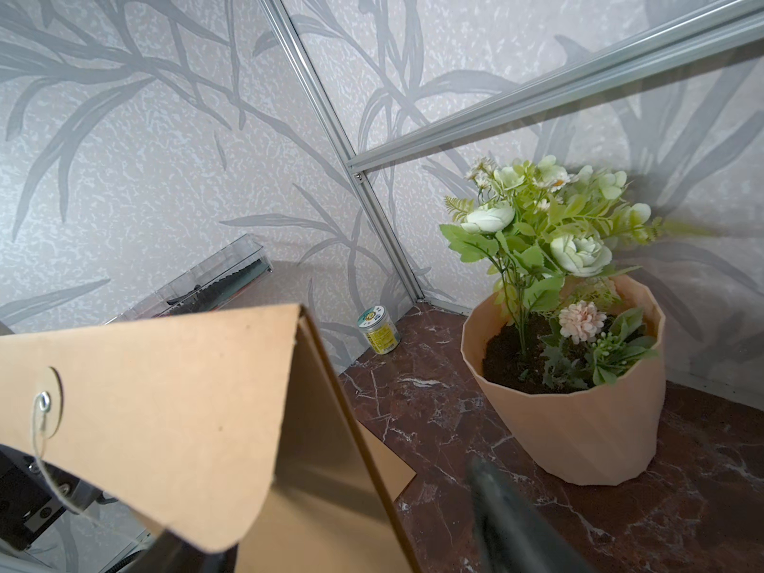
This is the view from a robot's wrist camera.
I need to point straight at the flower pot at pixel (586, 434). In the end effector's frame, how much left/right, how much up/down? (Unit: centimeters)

Shift 22.9 cm right and 17.6 cm down.

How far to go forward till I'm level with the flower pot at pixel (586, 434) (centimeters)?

About 16.5 cm.

